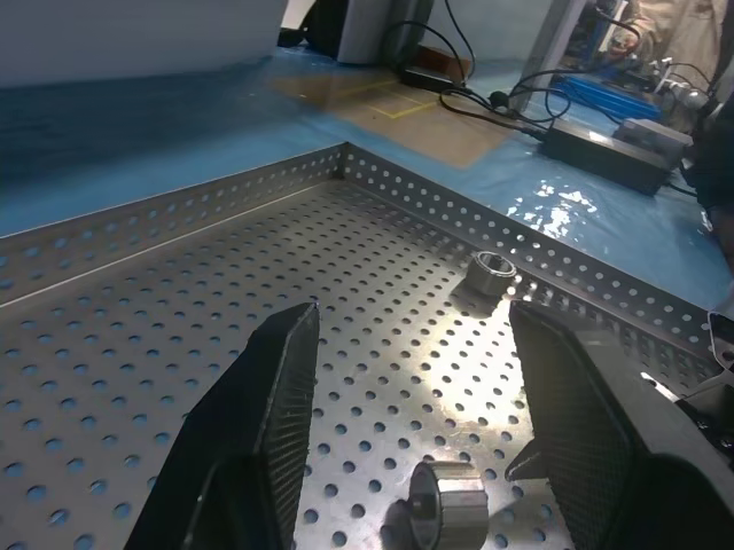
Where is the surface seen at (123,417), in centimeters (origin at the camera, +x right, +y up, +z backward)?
(-10.8, -6.3, -19.6)

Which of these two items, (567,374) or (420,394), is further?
(420,394)

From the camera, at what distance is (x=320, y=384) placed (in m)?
0.24

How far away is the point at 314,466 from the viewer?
0.20 meters

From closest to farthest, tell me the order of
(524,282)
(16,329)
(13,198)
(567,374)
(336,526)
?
(567,374) → (336,526) → (16,329) → (13,198) → (524,282)

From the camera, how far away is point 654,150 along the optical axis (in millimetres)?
818

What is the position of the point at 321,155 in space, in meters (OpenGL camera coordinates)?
(-0.044, 0.116, -0.426)

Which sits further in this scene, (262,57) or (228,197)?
(262,57)

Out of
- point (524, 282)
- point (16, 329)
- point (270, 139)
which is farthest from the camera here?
point (270, 139)

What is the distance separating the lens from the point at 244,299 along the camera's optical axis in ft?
0.92

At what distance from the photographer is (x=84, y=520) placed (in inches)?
6.31

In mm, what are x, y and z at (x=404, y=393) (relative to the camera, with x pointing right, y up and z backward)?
(20, -66, -250)

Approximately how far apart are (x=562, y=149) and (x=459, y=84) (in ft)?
1.05

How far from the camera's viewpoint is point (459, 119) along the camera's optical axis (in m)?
0.81

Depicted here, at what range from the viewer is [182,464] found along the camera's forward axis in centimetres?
6.1

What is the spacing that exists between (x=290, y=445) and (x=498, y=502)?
171 mm

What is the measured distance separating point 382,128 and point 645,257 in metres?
0.38

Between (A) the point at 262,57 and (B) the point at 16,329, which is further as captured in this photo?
(A) the point at 262,57

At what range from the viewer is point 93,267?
10.49 inches

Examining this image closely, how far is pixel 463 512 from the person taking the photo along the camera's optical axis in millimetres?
168

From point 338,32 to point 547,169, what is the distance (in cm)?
50.0

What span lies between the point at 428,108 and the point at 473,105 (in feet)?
0.50

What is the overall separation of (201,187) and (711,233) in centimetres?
69.9
